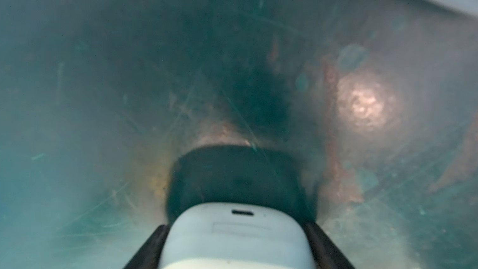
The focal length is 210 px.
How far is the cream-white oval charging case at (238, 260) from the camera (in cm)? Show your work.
Real size ≈ 5.1 cm
Edges: (160, 260), (313, 260)
Apparent size = 313 − 160 = 153 px
Distance from the camera = focal length × real size / apparent size = 210 × 5.1 / 153 = 7.0 cm
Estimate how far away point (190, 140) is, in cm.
7.6
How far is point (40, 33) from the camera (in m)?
0.062
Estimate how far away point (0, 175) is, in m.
0.089
